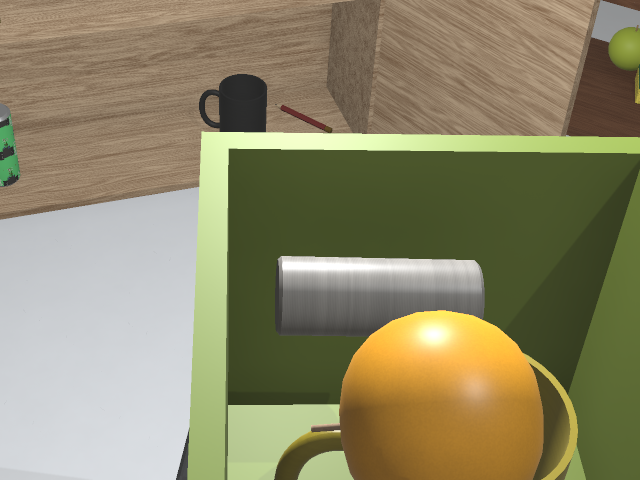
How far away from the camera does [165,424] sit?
148.2 cm

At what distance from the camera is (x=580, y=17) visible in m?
1.445

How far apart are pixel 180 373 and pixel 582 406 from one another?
1.045 m

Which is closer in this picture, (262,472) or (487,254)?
(487,254)

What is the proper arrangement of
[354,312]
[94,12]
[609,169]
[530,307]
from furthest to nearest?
[94,12], [530,307], [609,169], [354,312]

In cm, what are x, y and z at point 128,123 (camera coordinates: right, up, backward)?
(-33.3, 20.2, -194.1)

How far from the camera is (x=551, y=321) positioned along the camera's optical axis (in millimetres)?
546

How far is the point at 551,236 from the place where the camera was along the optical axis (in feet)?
1.663

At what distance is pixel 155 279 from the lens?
1681 millimetres

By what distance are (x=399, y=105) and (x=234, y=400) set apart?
50.08 inches

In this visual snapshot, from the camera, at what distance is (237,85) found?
1.883 metres

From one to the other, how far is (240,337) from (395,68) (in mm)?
1275

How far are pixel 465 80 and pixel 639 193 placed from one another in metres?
1.197

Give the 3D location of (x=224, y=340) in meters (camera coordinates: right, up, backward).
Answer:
(-0.033, -0.035, -0.384)

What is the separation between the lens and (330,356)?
55.4 centimetres

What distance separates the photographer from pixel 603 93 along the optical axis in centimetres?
168.5
